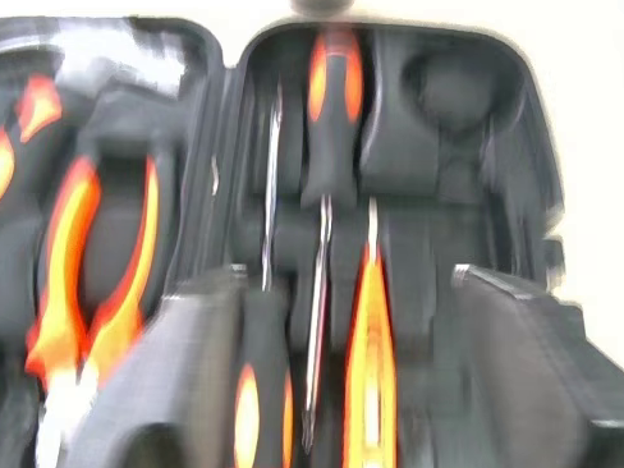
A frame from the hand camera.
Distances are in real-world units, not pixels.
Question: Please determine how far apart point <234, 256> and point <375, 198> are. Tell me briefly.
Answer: The distance is about 65 millimetres.

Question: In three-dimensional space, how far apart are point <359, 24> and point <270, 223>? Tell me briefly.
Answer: Somewhere around 114 millimetres.

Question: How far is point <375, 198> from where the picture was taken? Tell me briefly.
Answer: Close to 217 millimetres.

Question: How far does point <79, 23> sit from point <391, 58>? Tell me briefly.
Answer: I get 152 millimetres.

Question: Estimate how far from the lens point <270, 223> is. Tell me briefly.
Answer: 205 millimetres from the camera.

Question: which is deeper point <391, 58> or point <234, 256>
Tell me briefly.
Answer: Point <391, 58> is more distant.

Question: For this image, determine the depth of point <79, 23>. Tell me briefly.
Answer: Roughly 248 millimetres.

